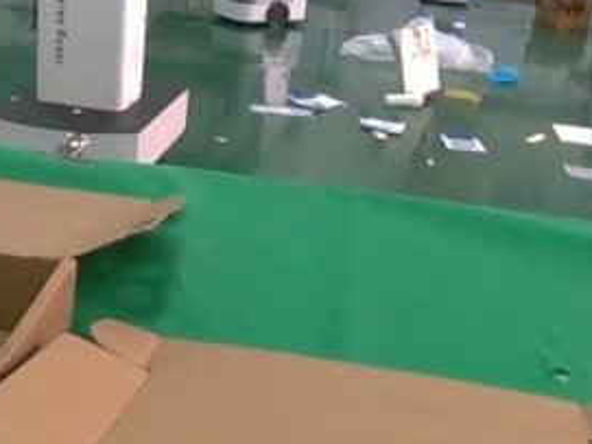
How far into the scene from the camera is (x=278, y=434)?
0.405 meters

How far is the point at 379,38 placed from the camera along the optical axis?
534.9cm

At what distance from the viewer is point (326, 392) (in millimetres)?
459

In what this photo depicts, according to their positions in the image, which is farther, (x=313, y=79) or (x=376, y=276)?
(x=313, y=79)

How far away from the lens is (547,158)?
356.2 cm

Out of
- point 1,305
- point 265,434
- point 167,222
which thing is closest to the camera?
point 265,434

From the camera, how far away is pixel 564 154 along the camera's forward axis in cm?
364.7

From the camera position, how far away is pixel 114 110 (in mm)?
2578

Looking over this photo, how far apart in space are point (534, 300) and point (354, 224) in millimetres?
156

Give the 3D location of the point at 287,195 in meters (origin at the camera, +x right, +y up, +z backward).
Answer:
(-0.009, 0.023, -0.739)

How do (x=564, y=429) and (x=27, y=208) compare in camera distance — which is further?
(x=27, y=208)

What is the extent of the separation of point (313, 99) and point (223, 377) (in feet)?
11.710

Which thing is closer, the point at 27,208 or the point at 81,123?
the point at 27,208

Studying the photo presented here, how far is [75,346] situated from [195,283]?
154 mm

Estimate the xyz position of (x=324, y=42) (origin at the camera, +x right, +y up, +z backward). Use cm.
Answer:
(16.4, 107.8, -514.7)

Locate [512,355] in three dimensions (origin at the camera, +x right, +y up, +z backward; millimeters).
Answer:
(134, -83, -550)

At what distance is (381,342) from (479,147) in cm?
318.4

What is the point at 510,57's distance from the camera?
5316mm

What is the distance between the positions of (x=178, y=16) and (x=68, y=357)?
17.061 feet

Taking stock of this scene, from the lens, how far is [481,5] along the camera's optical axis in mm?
6750

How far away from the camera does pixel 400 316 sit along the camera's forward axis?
1.883 feet

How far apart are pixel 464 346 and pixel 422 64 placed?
3872 mm

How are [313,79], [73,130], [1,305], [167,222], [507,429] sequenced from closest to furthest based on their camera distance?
[507,429]
[1,305]
[167,222]
[73,130]
[313,79]
